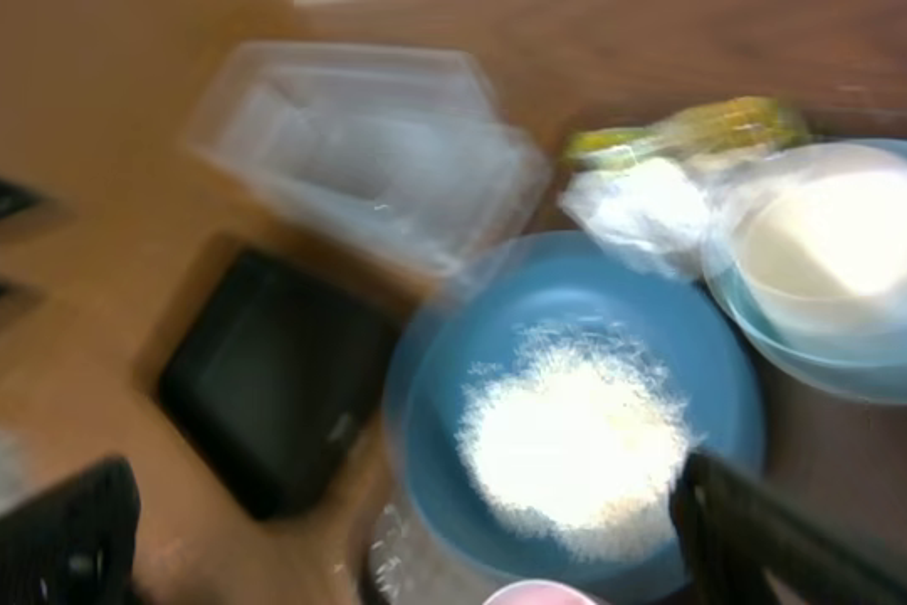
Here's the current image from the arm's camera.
<question>How far ahead of your fingertips is the small light-blue bowl near x=560, y=283, counting only the way the gripper faces (millimeters)? No need to be exact. Answer in JSON.</question>
<answer>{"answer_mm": 266}</answer>
<question>Could you tell me how far to the left or right the small light-blue bowl near x=560, y=283 is from the fingers (millimeters)? No need to be exact. Answer in JSON. Count right as positive.</question>
<answer>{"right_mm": 107}</answer>
